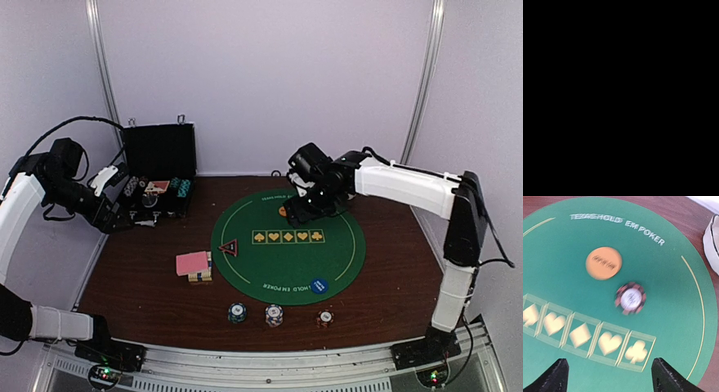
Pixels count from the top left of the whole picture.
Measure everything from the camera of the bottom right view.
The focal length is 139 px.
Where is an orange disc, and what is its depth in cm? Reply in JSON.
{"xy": [604, 263], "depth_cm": 20.6}
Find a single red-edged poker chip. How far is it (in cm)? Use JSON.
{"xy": [630, 298], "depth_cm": 19.0}
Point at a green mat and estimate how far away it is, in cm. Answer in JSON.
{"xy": [537, 269], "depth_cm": 20.7}
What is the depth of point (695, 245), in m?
0.212
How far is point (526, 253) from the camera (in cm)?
20.9
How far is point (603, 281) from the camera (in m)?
0.206
